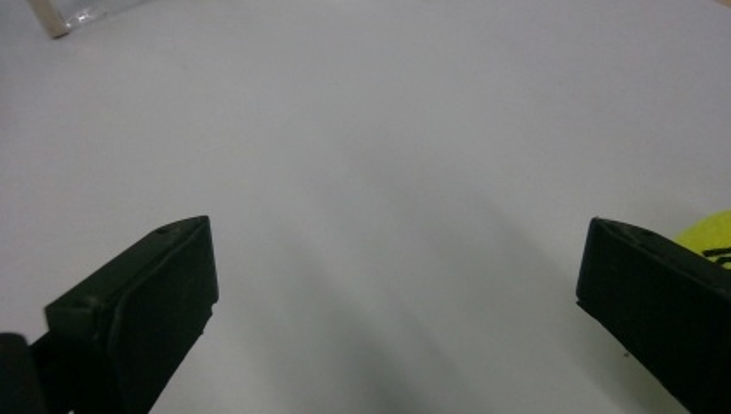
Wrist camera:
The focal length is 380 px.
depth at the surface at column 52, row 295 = 6.2 in
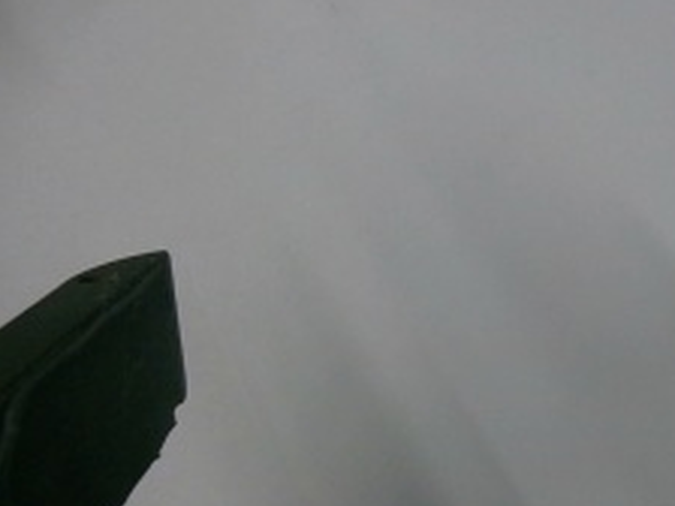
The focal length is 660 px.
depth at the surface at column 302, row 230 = 7.4 in
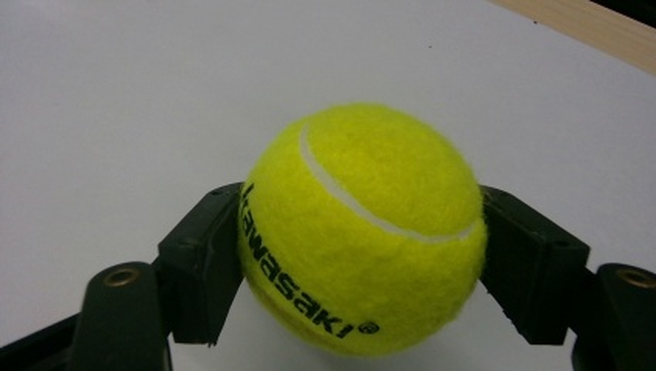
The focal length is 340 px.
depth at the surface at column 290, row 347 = 5.6 in
